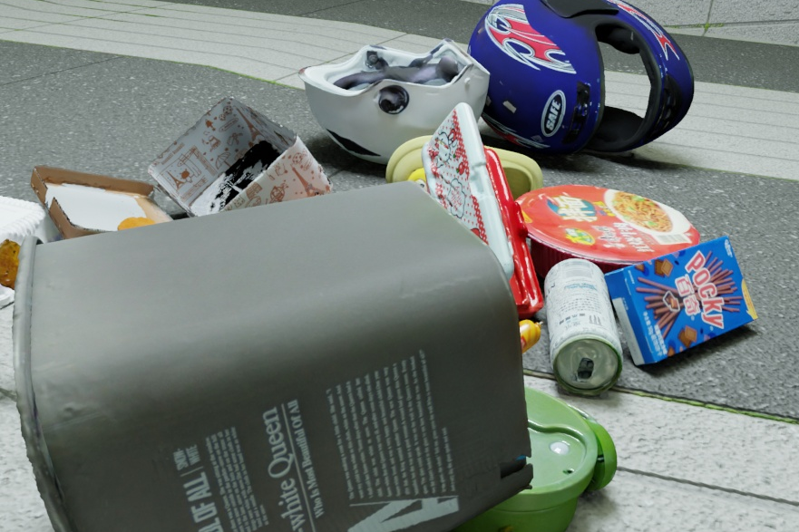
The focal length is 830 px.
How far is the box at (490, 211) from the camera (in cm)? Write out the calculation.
Opposite edges: (437, 129), (539, 310)
True span ≈ 19.7 cm
Span in pixels = √((539 - 437)² + (310 - 129)²) = 208 px
Distance = focal length × true span / span in pixels = 830 × 19.7 / 208 = 78.6 cm
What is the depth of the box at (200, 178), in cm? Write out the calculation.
Opposite edges: (31, 187), (302, 140)
True span ≈ 28.3 cm
Span in pixels = √((302 - 31)² + (187 - 140)²) = 275 px
Distance = focal length × true span / span in pixels = 830 × 28.3 / 275 = 85.4 cm
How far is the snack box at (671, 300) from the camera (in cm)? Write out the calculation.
Opposite edges: (619, 322), (743, 278)
True span ≈ 12.0 cm
Span in pixels = √((743 - 619)² + (322 - 278)²) = 132 px
Distance = focal length × true span / span in pixels = 830 × 12.0 / 132 = 75.5 cm
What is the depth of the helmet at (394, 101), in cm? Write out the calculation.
Opposite edges: (321, 127), (484, 68)
True span ≈ 24.3 cm
Span in pixels = √((484 - 321)² + (127 - 68)²) = 173 px
Distance = focal length × true span / span in pixels = 830 × 24.3 / 173 = 116.6 cm
